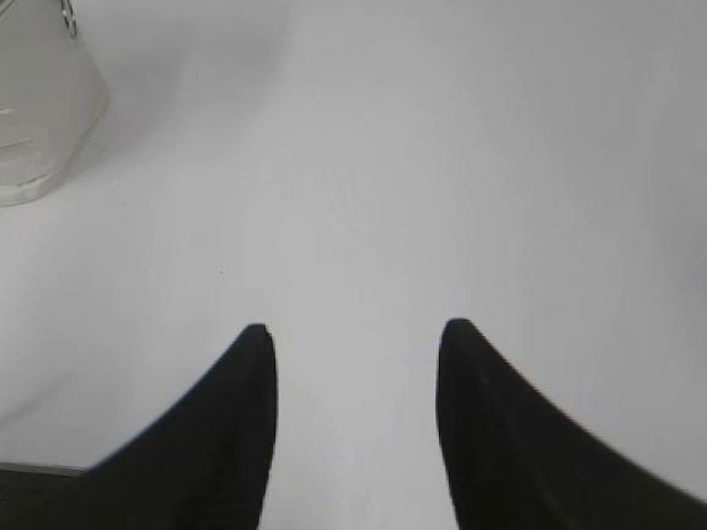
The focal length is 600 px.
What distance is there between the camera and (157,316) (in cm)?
39.3

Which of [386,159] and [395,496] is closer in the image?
[395,496]

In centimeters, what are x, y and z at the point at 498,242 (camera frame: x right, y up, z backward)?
(10.2, 1.6, -42.4)

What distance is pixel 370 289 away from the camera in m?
0.40

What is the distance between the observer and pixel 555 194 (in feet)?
1.47

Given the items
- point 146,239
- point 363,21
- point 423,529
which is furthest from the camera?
point 363,21

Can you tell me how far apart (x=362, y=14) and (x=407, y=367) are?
39.3cm

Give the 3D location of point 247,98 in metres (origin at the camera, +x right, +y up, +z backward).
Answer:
(-0.092, 0.145, -0.525)

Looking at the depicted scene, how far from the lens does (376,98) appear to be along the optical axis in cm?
52.2

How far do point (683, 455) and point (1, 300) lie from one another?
0.42m

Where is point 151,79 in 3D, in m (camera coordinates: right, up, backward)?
(-0.181, 0.167, -0.544)

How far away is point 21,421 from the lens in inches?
13.87

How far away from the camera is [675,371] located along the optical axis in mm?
361

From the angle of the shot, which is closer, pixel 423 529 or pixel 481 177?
pixel 423 529

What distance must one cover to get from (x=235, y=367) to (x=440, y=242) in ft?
1.11

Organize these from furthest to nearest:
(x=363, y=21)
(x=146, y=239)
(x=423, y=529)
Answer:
1. (x=363, y=21)
2. (x=146, y=239)
3. (x=423, y=529)

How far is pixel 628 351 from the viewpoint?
0.37 m

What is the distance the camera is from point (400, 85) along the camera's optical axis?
533 mm

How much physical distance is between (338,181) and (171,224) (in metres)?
0.13

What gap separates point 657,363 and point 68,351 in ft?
1.18

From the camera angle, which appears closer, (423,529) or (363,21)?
(423,529)

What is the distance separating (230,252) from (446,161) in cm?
18.3

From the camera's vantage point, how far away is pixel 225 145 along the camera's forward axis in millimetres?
490
